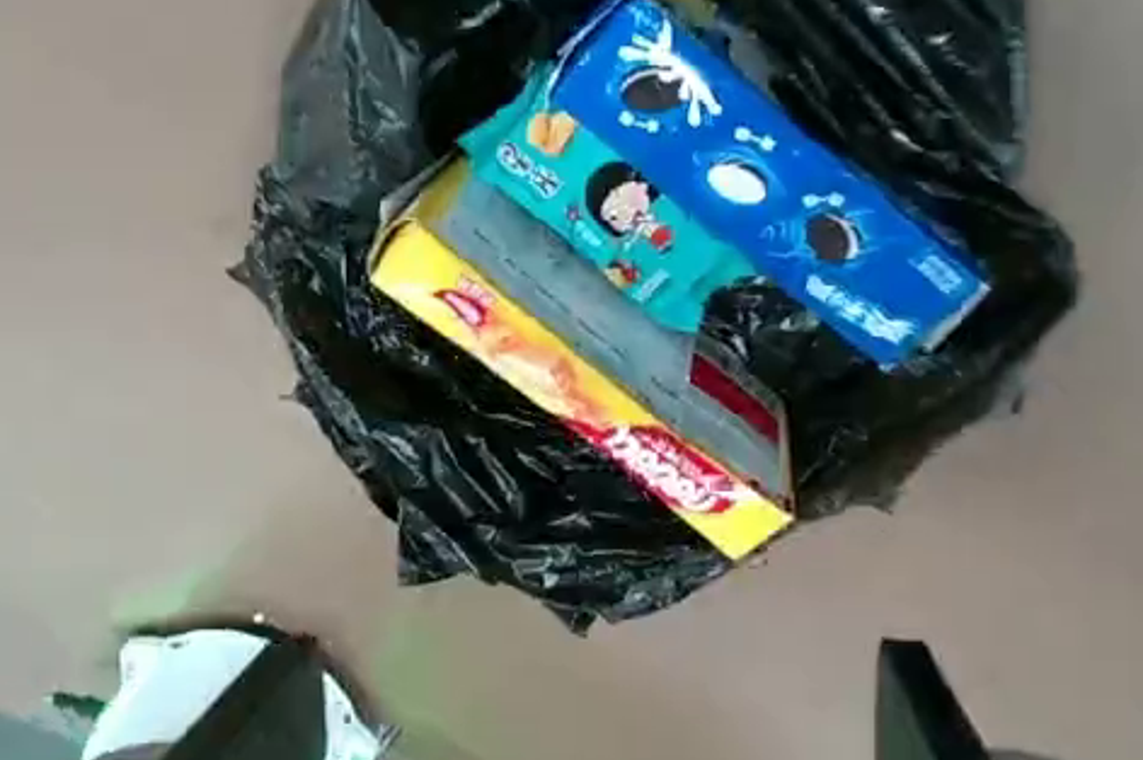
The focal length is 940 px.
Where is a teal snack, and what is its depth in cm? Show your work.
Pixel: (531, 148)
Edges: (501, 108), (703, 307)
Span in pixels = sqrt((703 - 501)^2 + (307 - 108)^2) = 284 px
Real span ≈ 12.2 cm
Distance from the camera = focal length * real span / span in pixels = 940 * 12.2 / 284 = 40.4 cm
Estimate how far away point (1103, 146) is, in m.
0.385
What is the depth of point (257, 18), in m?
0.395
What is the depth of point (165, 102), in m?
0.423
